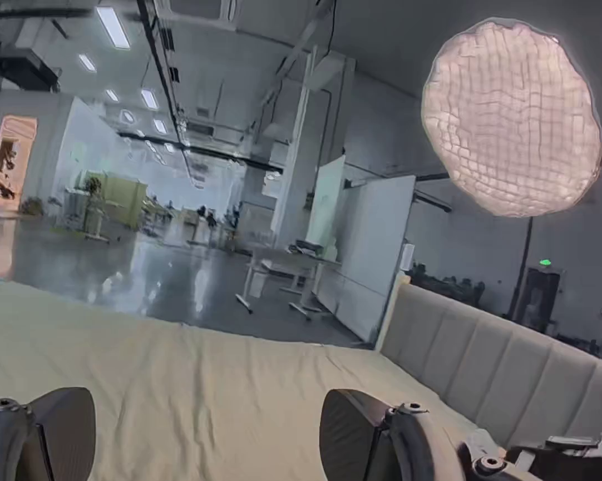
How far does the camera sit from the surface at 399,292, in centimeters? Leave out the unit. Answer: 147
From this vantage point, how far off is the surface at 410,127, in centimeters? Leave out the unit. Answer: 854
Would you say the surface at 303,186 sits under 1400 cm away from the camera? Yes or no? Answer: yes
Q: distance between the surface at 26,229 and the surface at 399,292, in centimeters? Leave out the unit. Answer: 553
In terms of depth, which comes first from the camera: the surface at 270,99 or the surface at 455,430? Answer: surface at 455,430
